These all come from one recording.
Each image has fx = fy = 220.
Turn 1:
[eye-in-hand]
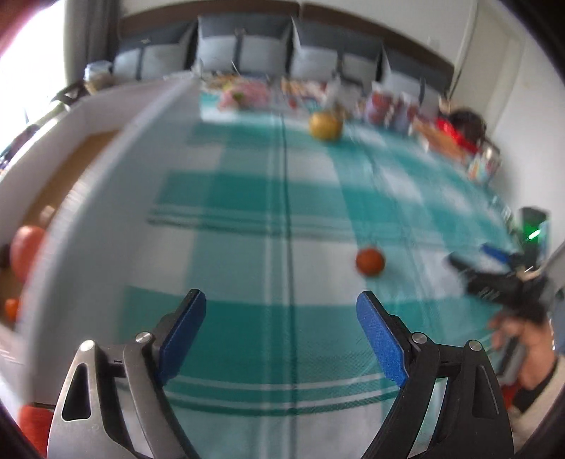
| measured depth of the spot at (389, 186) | 326 mm. |
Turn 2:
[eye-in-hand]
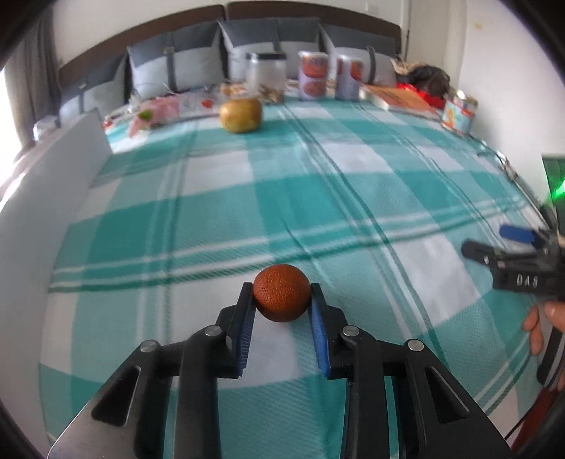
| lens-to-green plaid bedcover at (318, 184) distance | 211 mm. |
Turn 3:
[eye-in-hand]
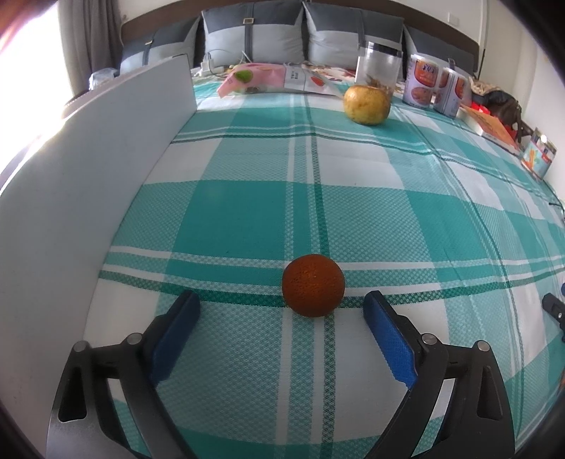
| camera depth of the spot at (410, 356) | 59 mm. |
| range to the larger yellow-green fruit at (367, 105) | 221 mm. |
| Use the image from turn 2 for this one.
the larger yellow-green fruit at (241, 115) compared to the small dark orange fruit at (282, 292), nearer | The small dark orange fruit. |
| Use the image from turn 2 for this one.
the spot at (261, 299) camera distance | 102 mm. |
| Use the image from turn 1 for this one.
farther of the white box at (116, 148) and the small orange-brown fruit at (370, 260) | The small orange-brown fruit. |
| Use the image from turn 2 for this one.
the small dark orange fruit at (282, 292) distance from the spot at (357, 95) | 530 mm. |
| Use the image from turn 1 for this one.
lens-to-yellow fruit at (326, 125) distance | 355 mm. |
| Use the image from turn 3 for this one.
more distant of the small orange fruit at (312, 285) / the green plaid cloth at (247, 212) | The green plaid cloth. |
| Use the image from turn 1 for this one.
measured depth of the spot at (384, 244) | 244 mm. |
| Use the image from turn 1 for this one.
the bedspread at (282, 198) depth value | 268 mm. |
